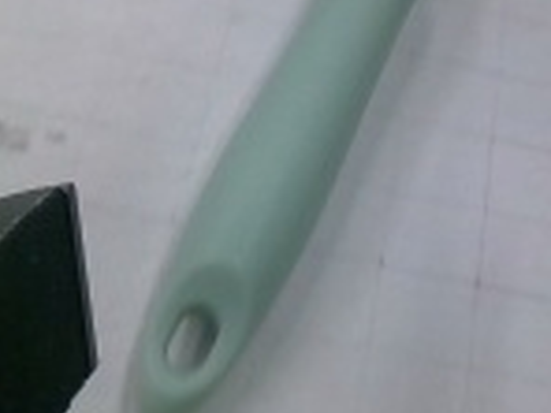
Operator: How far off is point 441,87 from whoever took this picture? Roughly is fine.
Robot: 0.21 m
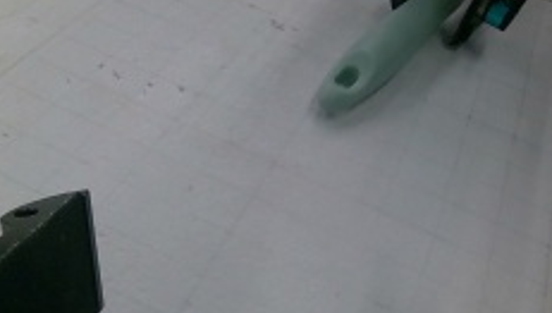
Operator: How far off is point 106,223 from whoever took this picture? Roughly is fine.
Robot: 0.19 m
